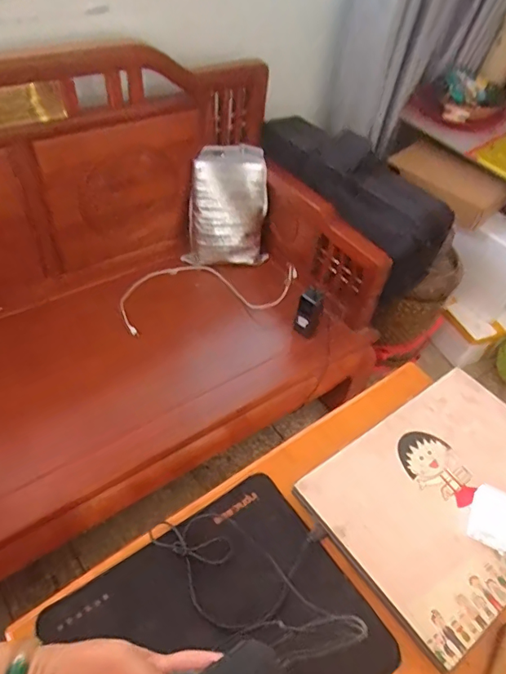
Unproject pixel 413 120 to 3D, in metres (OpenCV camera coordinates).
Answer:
(0.571, -0.771, 1.697)

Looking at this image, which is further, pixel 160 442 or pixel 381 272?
pixel 381 272

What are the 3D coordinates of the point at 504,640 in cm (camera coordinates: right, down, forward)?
(26.7, 32.3, 50.6)

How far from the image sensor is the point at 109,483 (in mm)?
981

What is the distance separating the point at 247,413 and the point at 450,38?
4.667 ft

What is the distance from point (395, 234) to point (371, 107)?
1.896 feet

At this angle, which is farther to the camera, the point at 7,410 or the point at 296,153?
the point at 296,153

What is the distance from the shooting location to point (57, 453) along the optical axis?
3.386 feet

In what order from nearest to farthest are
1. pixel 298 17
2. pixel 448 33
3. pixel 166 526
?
pixel 166 526 < pixel 298 17 < pixel 448 33

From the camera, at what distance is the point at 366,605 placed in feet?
1.674

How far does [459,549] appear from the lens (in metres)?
0.542

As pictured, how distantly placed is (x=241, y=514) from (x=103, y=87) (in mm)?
926

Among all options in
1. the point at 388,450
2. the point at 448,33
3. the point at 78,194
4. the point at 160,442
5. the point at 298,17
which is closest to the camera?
the point at 388,450

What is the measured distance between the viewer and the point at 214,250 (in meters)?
1.364

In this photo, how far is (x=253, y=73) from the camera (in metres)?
1.193

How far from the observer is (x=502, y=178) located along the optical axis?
148.4cm

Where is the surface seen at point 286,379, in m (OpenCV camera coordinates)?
(0.083, 0.105, 1.173)

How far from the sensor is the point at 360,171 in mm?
1163

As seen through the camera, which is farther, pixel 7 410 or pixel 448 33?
pixel 448 33

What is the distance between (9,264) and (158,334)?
39.4 centimetres

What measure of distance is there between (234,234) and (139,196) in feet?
0.914

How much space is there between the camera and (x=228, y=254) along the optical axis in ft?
4.529

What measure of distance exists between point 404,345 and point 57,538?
116.9cm
